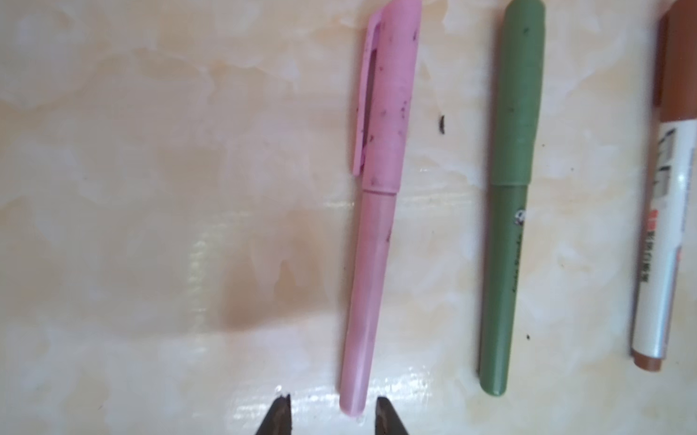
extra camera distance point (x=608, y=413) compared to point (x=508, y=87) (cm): 4.0
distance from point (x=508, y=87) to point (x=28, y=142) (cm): 15.8
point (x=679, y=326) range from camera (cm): 15.8
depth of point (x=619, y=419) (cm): 15.8
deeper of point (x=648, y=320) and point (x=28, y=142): point (x=648, y=320)
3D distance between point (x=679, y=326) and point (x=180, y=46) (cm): 23.9
